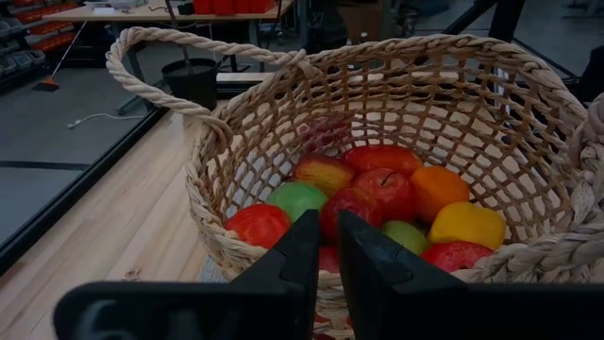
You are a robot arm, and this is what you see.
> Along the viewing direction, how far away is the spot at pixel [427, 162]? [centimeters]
about 37.4 centimeters
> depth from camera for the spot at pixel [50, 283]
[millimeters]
about 351 millimeters
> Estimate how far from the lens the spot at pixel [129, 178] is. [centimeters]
about 51.3 centimeters
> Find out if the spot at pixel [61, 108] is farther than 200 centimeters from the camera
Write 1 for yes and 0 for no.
1
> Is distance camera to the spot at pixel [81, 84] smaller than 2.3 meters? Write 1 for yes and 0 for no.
0
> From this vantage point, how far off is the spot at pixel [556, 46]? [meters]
about 3.525 meters
